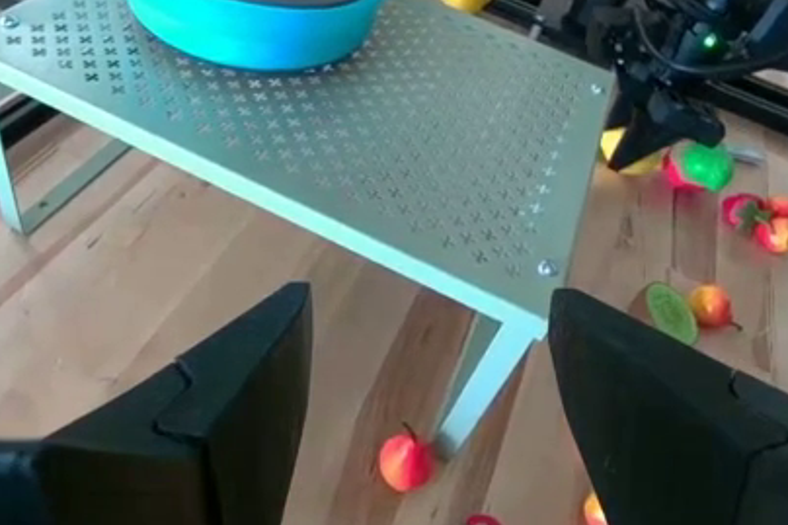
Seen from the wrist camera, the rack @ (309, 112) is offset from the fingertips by 4.4 cm left.
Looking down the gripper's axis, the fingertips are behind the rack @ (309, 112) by 23.0 cm.
